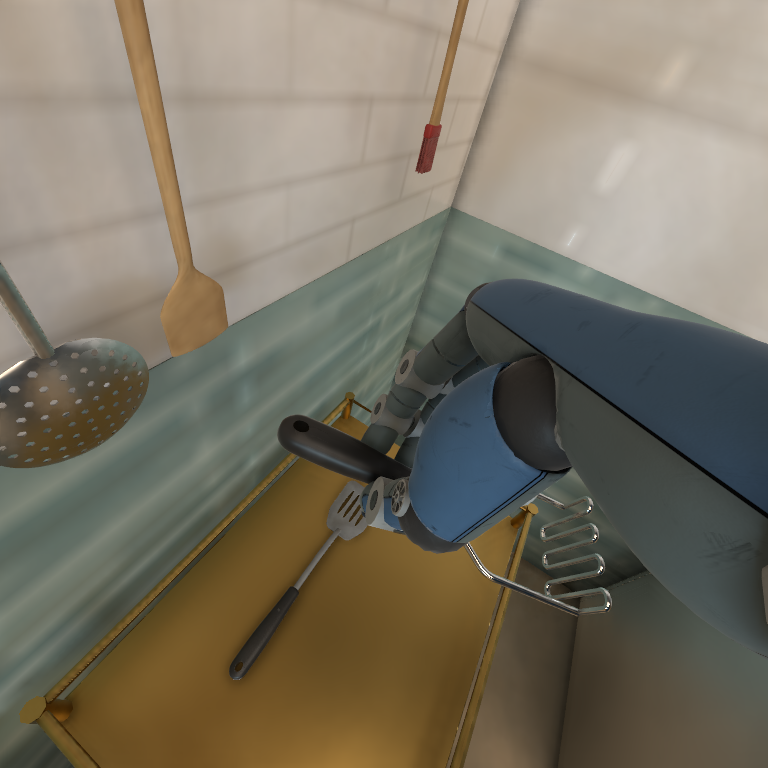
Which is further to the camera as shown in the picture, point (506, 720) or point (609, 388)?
point (506, 720)

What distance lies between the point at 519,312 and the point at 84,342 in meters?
0.261

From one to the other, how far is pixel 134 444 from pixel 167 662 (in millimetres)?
306

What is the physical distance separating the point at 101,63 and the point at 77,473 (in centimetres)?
34.0

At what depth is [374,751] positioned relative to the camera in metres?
0.450

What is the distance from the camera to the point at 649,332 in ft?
0.289

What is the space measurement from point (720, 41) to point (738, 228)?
1.001ft

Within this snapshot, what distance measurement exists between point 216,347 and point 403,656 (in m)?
0.512

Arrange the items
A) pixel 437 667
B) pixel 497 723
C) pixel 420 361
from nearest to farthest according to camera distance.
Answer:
pixel 420 361 → pixel 437 667 → pixel 497 723

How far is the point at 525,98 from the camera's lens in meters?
0.726

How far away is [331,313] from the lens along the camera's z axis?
2.109ft

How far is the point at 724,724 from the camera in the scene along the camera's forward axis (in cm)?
76.7

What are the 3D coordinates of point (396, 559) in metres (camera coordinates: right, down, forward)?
(0.022, 0.305, 0.616)

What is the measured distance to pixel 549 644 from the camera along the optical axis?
1.357 metres

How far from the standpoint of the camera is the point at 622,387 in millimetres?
82

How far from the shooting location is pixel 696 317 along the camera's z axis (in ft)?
2.555

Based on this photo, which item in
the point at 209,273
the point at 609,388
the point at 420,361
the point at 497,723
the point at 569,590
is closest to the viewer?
the point at 609,388

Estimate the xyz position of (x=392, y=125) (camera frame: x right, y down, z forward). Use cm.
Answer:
(1.2, -37.2, 51.0)

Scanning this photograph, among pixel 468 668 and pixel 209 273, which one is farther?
pixel 468 668

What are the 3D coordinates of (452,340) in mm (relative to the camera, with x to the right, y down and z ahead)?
(40, -25, 206)

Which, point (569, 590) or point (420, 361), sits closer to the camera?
point (420, 361)

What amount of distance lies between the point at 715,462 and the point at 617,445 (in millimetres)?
18

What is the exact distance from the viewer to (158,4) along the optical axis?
225mm
